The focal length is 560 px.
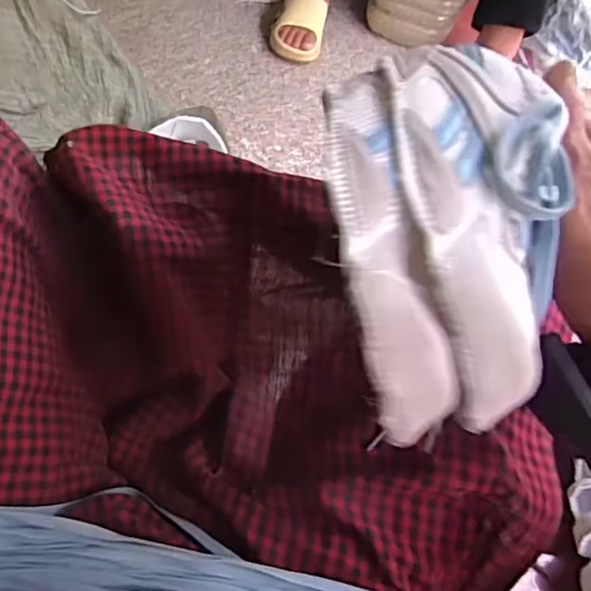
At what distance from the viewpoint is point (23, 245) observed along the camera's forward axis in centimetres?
37.0

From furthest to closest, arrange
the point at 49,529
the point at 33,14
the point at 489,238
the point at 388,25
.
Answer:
1. the point at 388,25
2. the point at 33,14
3. the point at 49,529
4. the point at 489,238

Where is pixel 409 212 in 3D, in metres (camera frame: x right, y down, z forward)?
(0.047, -0.038, 0.270)

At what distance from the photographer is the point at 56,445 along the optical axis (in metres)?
0.358

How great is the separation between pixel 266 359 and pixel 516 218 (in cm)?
21.9

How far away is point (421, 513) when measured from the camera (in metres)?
0.373

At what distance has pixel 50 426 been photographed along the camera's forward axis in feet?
1.180

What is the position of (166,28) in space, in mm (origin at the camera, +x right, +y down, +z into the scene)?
(-276, -556, 1117)

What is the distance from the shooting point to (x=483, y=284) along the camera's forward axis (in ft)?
0.869

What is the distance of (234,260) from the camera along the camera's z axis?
435mm

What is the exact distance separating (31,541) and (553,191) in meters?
0.345

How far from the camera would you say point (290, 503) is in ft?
1.260

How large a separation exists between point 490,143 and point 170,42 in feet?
3.194

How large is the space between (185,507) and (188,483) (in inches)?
0.64

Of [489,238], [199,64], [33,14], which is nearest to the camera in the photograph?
[489,238]

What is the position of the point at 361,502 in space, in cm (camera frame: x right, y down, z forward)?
(3.5, 13.0, 37.2)

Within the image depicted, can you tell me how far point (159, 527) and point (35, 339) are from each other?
0.154 metres

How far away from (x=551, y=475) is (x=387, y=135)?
0.241 m

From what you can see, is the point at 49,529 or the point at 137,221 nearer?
the point at 49,529

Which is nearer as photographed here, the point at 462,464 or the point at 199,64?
the point at 462,464

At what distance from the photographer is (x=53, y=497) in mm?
345

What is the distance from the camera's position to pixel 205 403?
425 mm

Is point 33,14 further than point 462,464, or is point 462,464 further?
point 33,14
